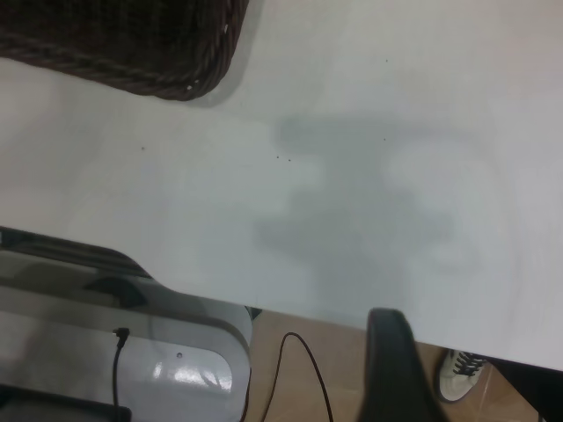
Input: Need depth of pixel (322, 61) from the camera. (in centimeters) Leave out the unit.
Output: 42.5
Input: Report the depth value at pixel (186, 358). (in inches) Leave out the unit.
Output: 30.5
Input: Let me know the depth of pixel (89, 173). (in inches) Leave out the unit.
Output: 17.0
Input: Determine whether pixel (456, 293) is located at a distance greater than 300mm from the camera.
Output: yes
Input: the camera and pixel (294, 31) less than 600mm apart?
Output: yes
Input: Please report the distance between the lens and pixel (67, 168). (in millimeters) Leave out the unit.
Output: 430
